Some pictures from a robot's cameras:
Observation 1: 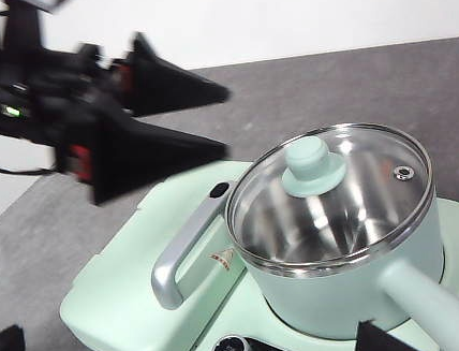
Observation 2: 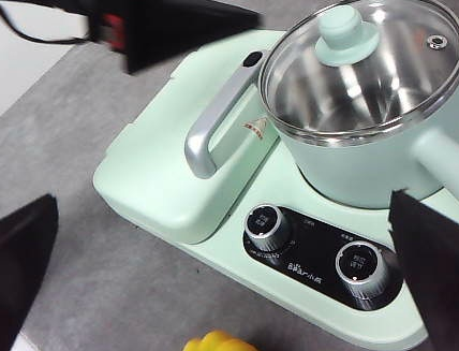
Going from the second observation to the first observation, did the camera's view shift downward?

no

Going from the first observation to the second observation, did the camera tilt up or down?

down

